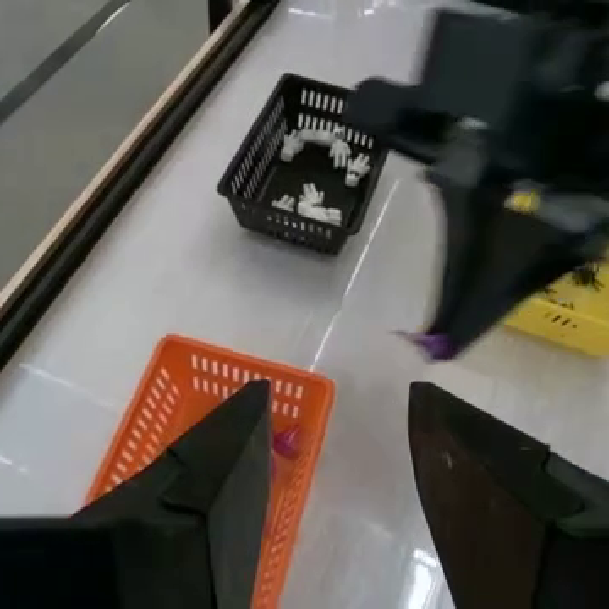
Alignment to the black basket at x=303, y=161, two components please: lateral and vertical.
0.1 inches left, 0.5 inches up

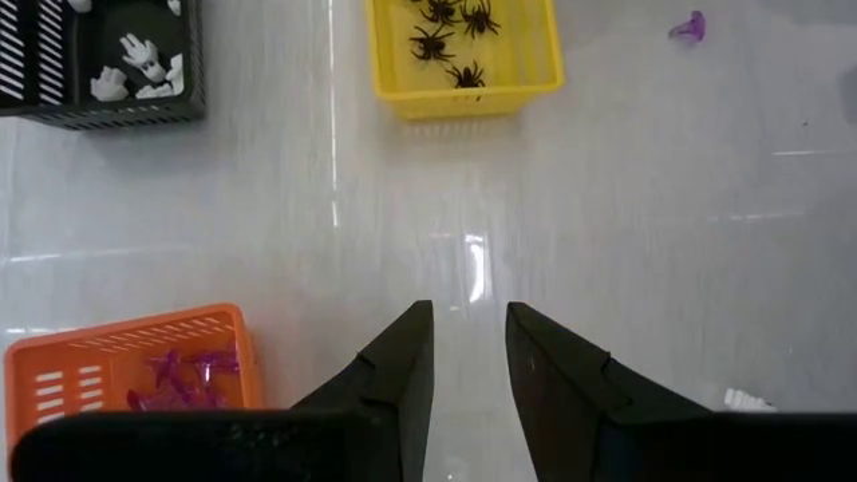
Alignment to the black basket at x=134, y=119, two components please: lateral and vertical.
Options: 7.9 inches left, 1.5 inches down | 7.9 inches right, 1.5 inches down | 7.9 inches right, 1.5 inches up | 7.9 inches left, 1.5 inches up
7.9 inches left, 1.5 inches up

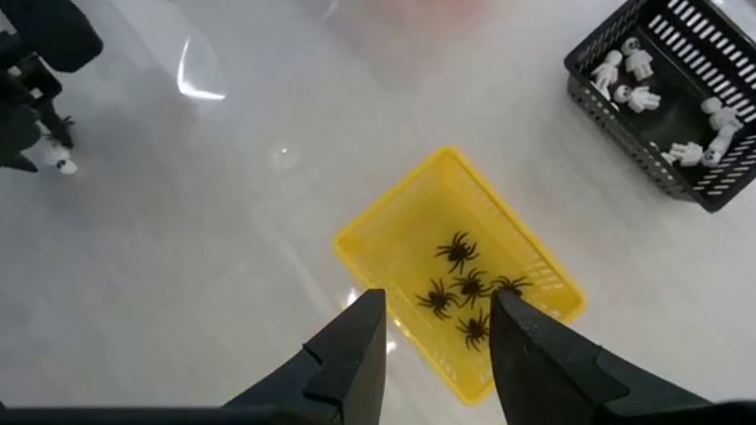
Alignment to the black basket at x=740, y=124, two components please: lateral and vertical.
Options: 10.3 inches left, 0.6 inches up | 10.3 inches right, 0.6 inches up
10.3 inches right, 0.6 inches up

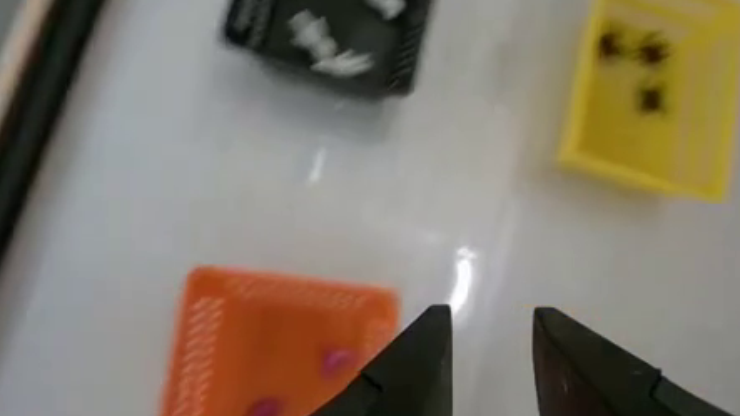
Alignment to the orange basket at x=266, y=368, two components please: lateral and vertical.
Options: 4.8 inches right, 5.3 inches up | 4.8 inches left, 5.3 inches up | 4.8 inches left, 5.3 inches down | 4.8 inches right, 5.3 inches down
4.8 inches left, 5.3 inches down

